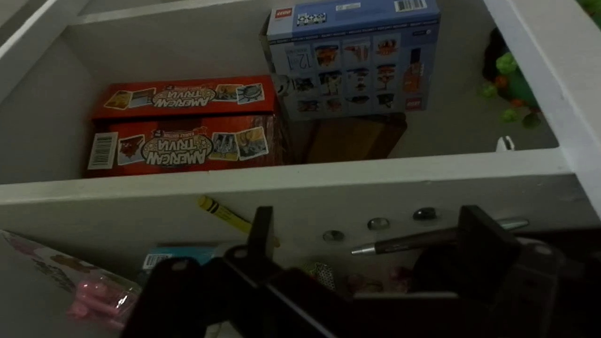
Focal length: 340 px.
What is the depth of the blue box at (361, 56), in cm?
39.6
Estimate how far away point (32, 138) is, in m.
0.414
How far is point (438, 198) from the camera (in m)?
0.240
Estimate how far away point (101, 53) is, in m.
0.492
